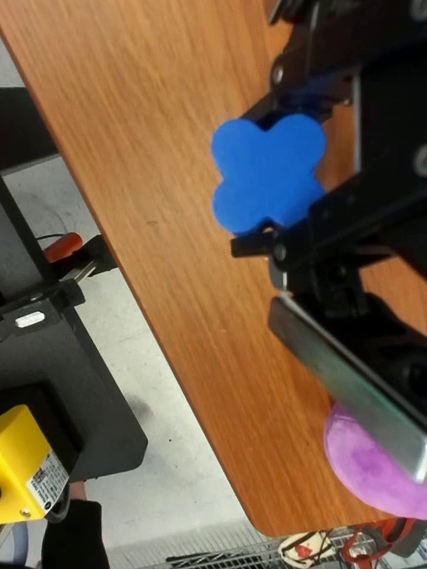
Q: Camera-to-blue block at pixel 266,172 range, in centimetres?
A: 14
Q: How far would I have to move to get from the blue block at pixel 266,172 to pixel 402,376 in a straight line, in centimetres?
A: 8
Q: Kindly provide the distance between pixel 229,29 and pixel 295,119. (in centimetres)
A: 8
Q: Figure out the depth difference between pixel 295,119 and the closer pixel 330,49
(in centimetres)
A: 4
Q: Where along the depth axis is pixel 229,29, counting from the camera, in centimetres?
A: 18
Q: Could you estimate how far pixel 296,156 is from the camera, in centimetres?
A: 13
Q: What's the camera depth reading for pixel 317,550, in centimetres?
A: 136
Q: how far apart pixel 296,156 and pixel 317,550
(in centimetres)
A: 152
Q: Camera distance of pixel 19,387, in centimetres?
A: 33
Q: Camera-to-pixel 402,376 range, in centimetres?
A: 8
